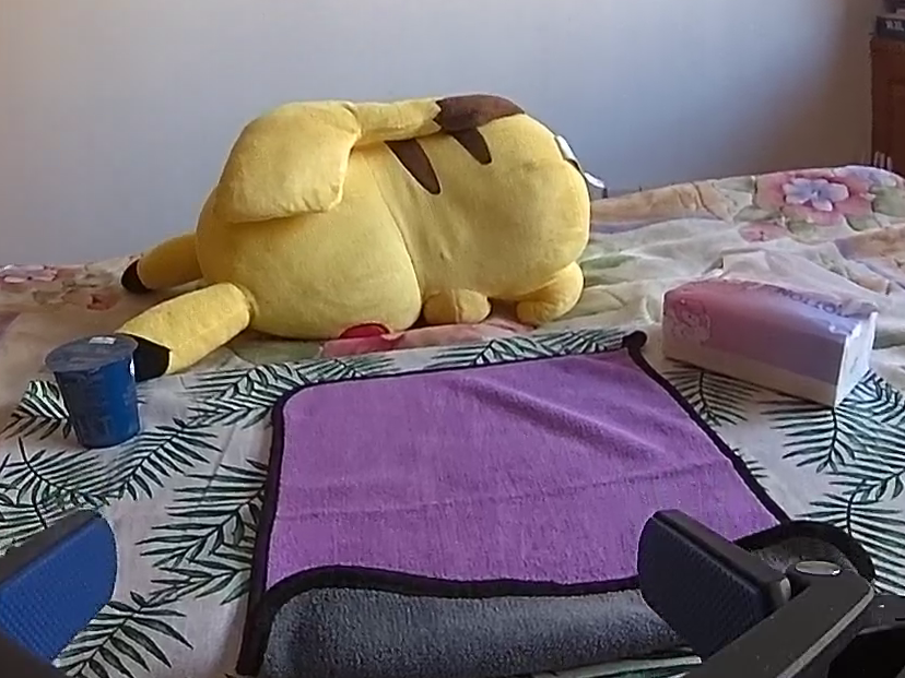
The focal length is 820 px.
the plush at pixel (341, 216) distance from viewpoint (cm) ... 73.4
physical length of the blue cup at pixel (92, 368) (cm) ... 8.0
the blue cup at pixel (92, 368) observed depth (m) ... 0.537
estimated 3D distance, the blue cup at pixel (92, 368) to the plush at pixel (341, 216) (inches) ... 11.3
